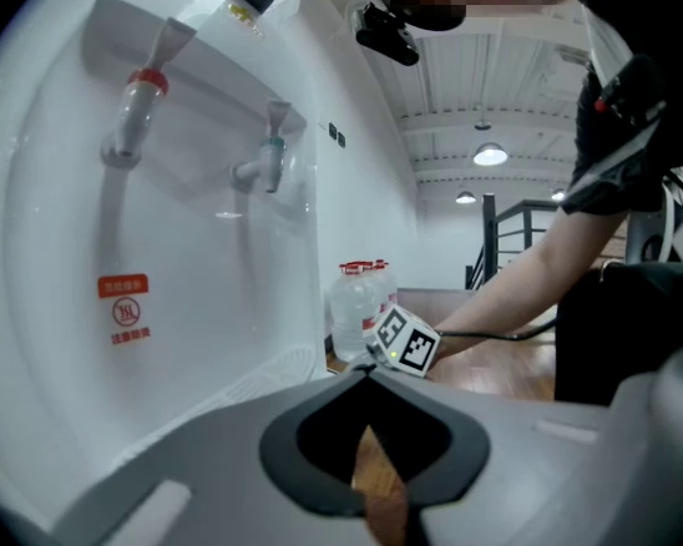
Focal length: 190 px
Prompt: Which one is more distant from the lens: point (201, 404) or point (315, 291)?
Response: Point (315, 291) is the more distant one.

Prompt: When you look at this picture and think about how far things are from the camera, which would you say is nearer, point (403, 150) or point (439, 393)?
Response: Going with point (439, 393).

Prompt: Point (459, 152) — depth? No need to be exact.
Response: 113 inches from the camera.

